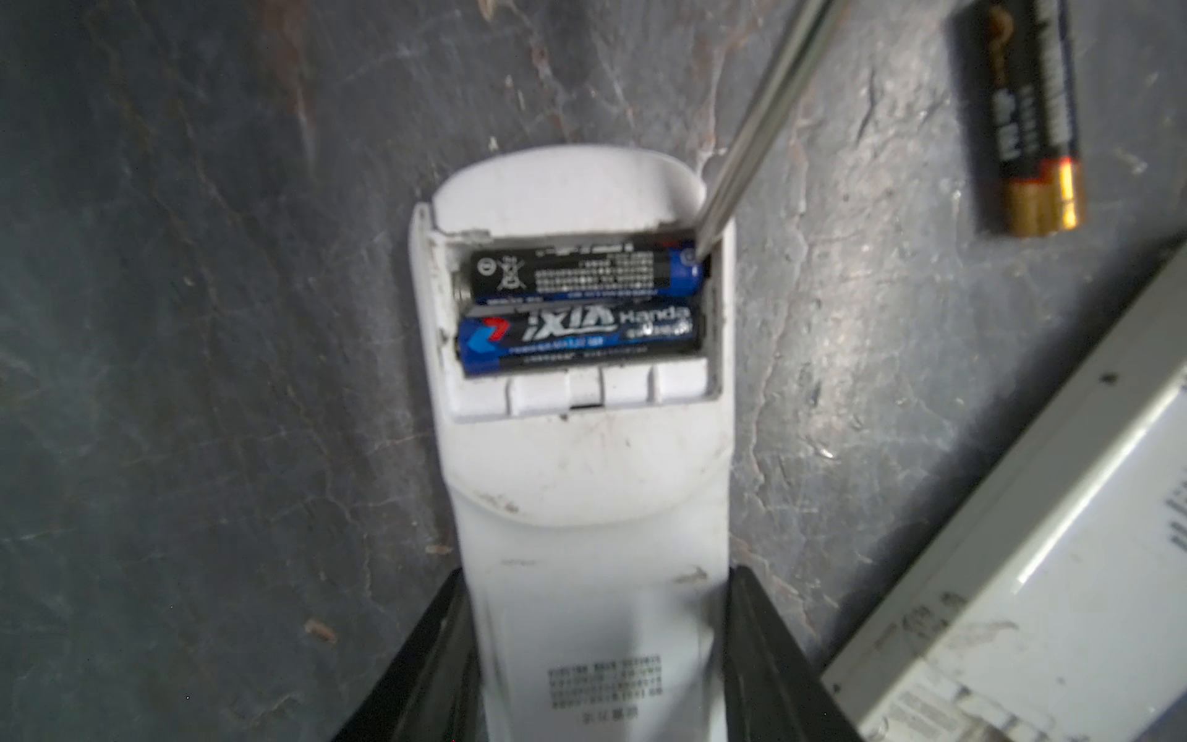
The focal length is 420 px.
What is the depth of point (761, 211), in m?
0.086
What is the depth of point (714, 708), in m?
0.093
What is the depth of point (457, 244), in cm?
7.2
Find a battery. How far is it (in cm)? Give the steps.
Pixel: (591, 331)
Opposite edges: (457, 345), (701, 320)
Span in pixels = √((701 - 457)² + (345 - 320)²) = 245 px
Physical span ≈ 4.4 cm
Depth = focal length × physical span / span in pixels = 420 × 4.4 / 245 = 7.5 cm
